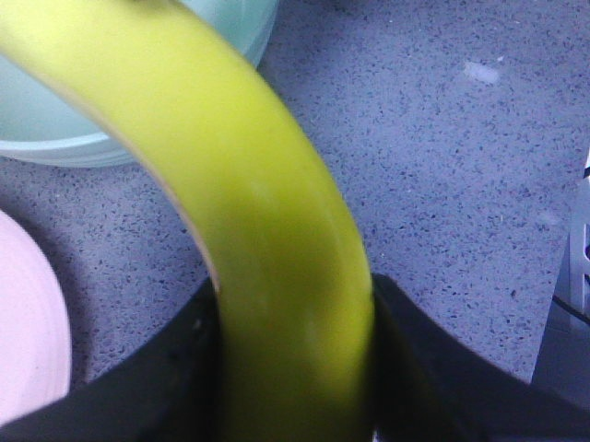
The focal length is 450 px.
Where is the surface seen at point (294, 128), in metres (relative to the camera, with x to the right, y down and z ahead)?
(0.000, -0.015, 0.093)

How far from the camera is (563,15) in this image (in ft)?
1.008

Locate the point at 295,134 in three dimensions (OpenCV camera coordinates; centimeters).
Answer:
(0.0, -1.4, 9.2)

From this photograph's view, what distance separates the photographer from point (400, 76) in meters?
0.293

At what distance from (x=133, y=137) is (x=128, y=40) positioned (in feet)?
0.059

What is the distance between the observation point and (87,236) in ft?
0.849

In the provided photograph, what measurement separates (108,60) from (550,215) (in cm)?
25.8

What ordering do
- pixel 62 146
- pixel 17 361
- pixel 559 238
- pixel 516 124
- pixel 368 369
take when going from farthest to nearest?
pixel 516 124 → pixel 559 238 → pixel 17 361 → pixel 62 146 → pixel 368 369

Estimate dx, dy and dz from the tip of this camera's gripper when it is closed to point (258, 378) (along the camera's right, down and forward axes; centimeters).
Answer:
(-0.5, -0.7, -4.8)

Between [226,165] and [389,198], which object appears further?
[389,198]

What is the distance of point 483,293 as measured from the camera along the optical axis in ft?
0.826

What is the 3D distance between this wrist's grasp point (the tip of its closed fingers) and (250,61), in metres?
0.129

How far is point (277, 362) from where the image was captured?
7.4cm

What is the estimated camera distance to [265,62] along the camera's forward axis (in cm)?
29.6

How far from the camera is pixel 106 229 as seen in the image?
26.0cm

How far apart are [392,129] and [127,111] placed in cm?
21.7

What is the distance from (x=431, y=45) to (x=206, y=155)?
0.258m

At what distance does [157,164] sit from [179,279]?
175mm

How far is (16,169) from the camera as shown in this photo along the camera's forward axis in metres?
0.270

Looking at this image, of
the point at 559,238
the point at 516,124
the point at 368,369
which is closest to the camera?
the point at 368,369

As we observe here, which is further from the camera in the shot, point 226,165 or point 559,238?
point 559,238

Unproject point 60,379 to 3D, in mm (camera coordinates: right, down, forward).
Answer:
(-113, 85, 220)

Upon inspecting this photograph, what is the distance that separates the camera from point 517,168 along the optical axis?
0.898ft

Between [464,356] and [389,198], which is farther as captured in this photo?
[389,198]

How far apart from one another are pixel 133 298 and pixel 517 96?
10.25 inches

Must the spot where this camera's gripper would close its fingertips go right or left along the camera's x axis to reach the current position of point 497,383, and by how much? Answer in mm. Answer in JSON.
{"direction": "right", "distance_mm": 30}

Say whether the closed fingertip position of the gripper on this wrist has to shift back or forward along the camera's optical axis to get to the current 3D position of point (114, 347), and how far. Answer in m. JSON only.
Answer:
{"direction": "forward", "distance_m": 0.125}
